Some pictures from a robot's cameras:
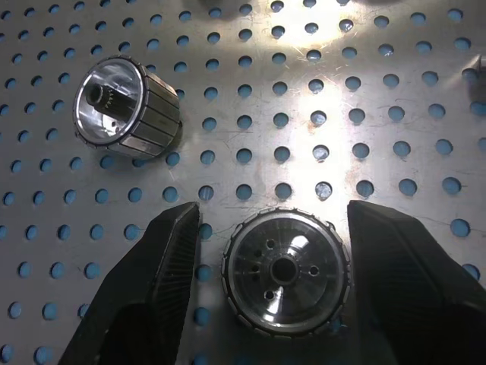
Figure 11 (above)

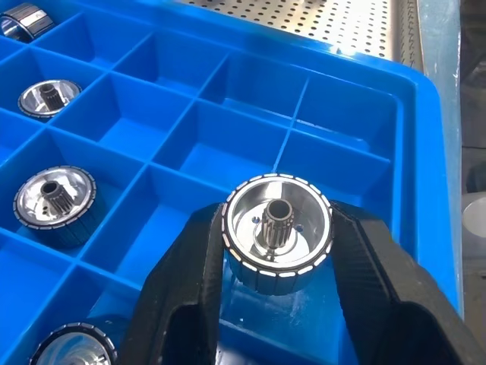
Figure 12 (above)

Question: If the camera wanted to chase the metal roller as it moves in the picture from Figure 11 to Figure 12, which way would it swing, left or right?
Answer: right

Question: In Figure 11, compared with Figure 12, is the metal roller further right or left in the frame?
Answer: left

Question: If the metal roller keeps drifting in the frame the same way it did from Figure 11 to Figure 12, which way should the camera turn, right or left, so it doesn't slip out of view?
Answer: right

